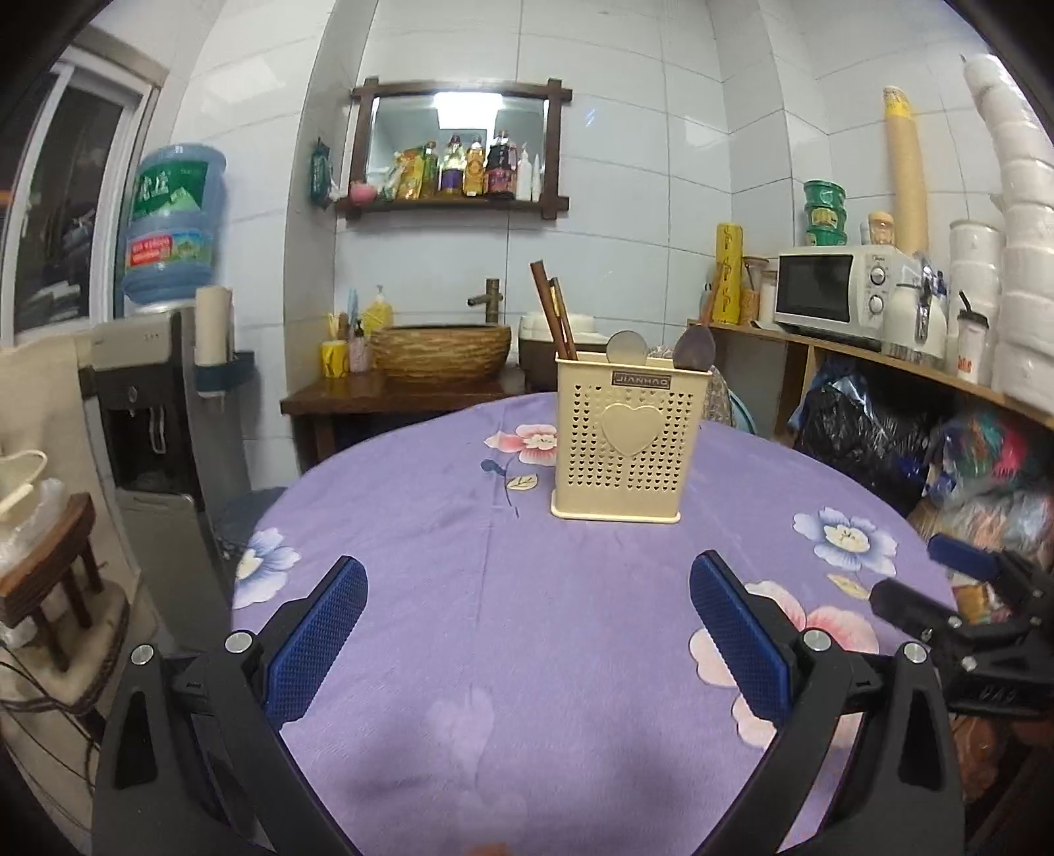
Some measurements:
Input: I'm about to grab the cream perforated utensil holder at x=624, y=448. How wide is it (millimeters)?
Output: Around 130mm, I'd say.
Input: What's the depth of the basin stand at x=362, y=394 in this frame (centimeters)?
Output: I'd say 90.4cm.
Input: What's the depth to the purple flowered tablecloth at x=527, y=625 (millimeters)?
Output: About 254mm from the camera.
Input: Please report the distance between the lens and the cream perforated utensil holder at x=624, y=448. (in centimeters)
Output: Estimated at 36.2cm.
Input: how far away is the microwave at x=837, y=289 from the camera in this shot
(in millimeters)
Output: It's roughly 773mm from the lens.
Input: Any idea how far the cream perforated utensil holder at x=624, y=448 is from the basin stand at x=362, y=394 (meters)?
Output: roughly 0.735m
